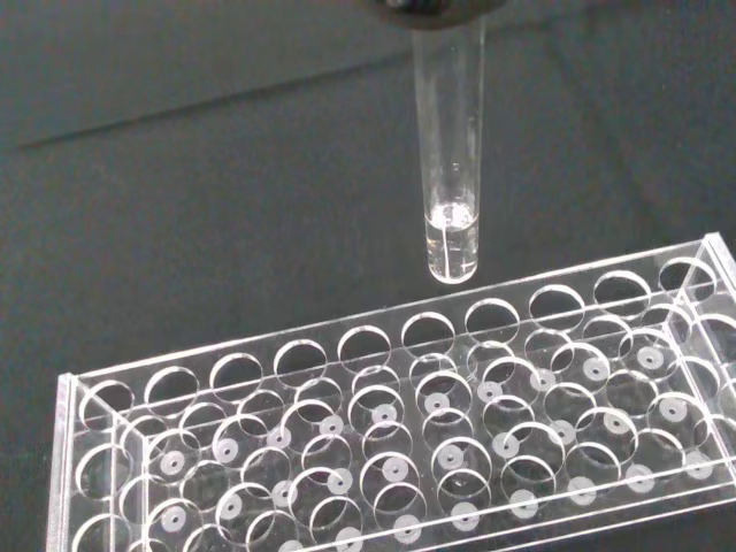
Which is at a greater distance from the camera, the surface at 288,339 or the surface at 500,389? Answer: surface at 500,389
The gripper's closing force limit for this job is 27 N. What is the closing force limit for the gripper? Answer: The gripper's closing force limit is 27 N.
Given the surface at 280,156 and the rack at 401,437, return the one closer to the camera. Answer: rack at 401,437
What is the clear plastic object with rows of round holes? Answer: A test tube rack
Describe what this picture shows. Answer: A clear test tube with a little colourless liquid in it is held above a dark surface, next to an empty transparent rack with rows of round holes.
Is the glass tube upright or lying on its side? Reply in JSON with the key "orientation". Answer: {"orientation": "upright"}
